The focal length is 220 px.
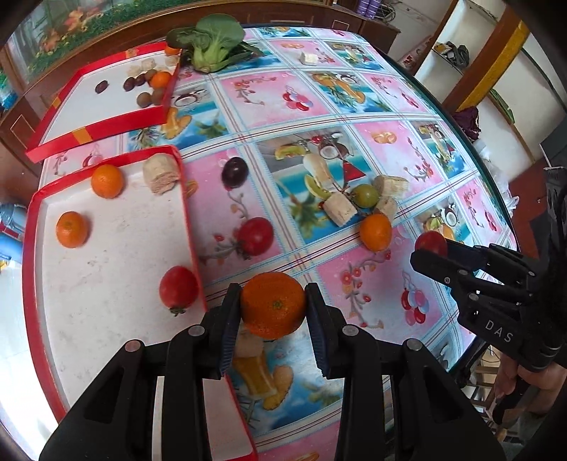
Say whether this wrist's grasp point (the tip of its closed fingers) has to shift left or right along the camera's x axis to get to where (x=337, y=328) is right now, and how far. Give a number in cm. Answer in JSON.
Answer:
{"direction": "right", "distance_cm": 2.7}

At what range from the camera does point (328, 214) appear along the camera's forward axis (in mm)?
204

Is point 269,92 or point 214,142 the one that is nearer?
point 214,142

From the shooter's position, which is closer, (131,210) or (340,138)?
(131,210)

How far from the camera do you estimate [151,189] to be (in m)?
0.17

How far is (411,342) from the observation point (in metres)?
0.06

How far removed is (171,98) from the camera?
245 mm

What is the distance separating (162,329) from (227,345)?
0.11 metres

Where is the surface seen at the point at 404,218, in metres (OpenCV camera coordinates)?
(0.157, -0.016, 0.226)

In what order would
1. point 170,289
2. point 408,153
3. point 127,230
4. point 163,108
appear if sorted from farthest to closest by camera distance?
point 408,153, point 163,108, point 127,230, point 170,289

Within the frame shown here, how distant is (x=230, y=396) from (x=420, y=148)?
418mm

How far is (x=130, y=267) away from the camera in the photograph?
164 millimetres

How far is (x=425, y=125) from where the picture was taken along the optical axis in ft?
1.01

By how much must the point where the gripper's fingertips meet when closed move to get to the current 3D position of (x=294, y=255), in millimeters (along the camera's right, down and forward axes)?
(20, -14, 65)

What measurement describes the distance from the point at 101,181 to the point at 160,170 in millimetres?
67

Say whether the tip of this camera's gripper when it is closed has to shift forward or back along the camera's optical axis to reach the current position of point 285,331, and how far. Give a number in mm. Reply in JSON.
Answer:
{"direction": "back", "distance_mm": 28}

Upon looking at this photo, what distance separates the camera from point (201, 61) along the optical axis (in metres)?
0.24

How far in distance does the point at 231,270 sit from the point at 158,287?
67 millimetres

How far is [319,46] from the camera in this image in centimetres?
36.0

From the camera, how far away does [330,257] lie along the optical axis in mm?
198

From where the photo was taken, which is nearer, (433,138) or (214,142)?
(214,142)

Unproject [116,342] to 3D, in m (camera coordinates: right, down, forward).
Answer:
(-0.138, 0.097, 0.138)

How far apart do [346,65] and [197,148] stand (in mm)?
372

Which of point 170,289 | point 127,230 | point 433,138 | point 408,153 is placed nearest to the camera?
point 170,289

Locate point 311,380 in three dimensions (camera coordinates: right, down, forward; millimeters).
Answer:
(34, 129, 158)

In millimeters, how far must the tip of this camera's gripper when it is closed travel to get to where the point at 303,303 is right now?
29

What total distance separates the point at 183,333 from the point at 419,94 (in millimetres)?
620
